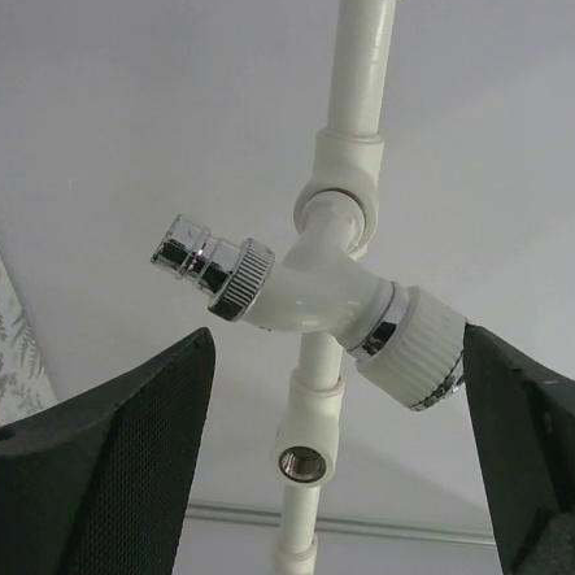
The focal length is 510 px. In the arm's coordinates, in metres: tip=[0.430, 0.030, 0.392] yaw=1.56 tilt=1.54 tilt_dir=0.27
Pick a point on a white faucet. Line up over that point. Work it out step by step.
White faucet: pixel (313, 288)
Spot straight below the gripper: (296, 338)
Offset right in the image ≈ 0.011 m
Offset up in the image ≈ -0.011 m (measured in the arm's xy plane; from this camera angle, the point appears above the landing spot)
Image right, in the arm's axes = (cos(yaw), sin(yaw)) = (cos(1.56), sin(1.56)) = (0.011, 1.000)
Image up, in the arm's axes = (-sin(yaw), cos(yaw)) = (-1.000, 0.011)
Move = offset right × image right + offset up × image up = 0.011 × (0.011, 1.000) + (-0.011) × (-1.000, 0.011) = (0.011, 0.011) m
New position = tip + move = (0.430, 0.030) + (0.011, 0.011) = (0.441, 0.041) m
Length of the move = √(0.011² + 0.011²) = 0.016 m
Lined up before moving (within 0.02 m)? 0.016 < 0.02, so yes
